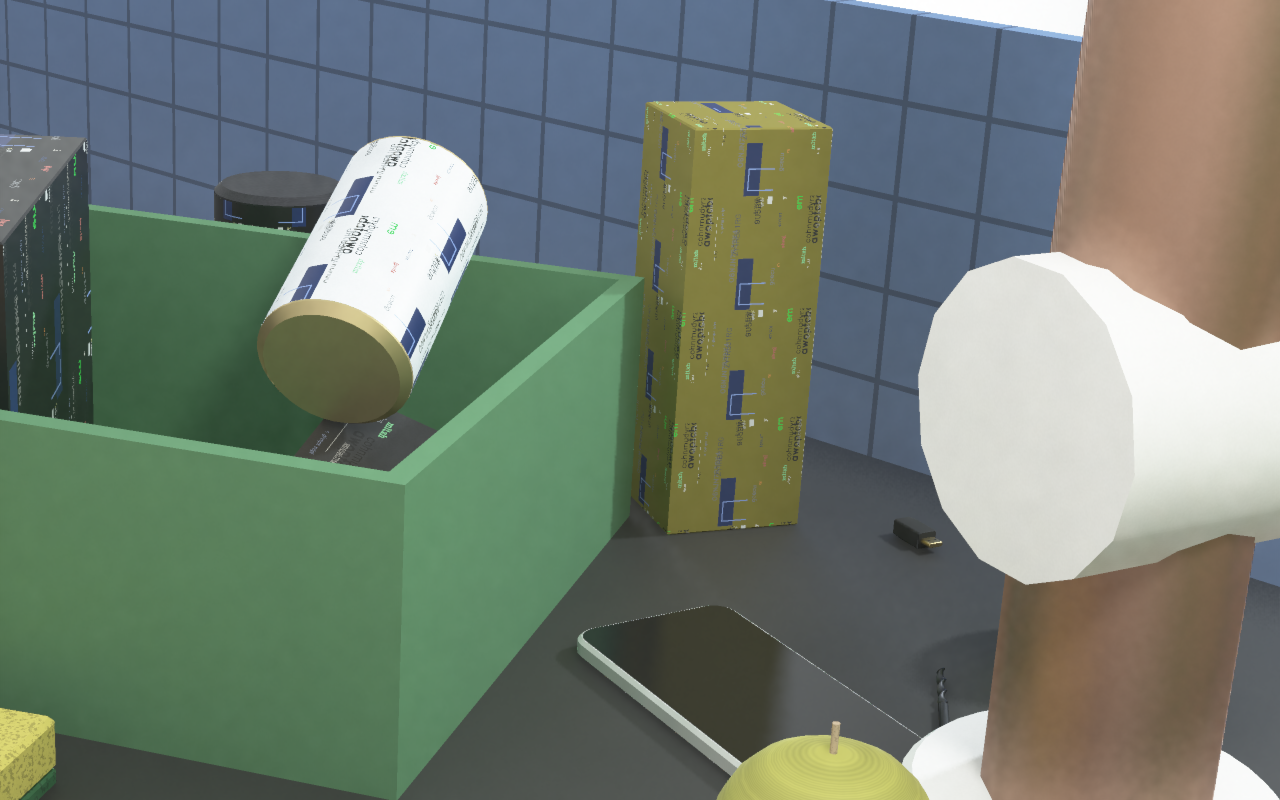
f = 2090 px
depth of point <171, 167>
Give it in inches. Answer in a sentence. Seen from the camera, point <171, 167> lies at a depth of 67.0 in.
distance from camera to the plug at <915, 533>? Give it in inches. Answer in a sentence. The camera's distance to the plug at <915, 533> comes out to 39.3 in.
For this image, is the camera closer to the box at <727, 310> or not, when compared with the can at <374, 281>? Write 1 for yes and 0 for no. 0
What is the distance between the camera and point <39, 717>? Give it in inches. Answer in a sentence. The depth of point <39, 717> is 28.7 in.
